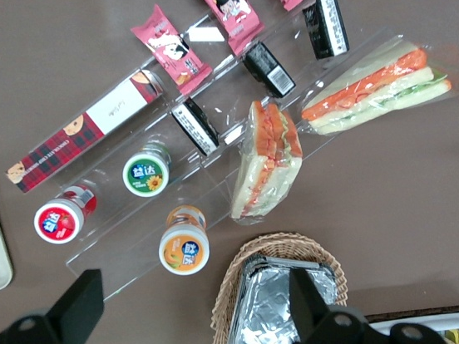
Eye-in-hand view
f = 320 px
**If the robot shifts sideways to the camera's right, does it go away from or toward the sandwich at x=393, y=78?**
toward

**Does dragging the sandwich rightward take it away from the middle of the image?**
yes

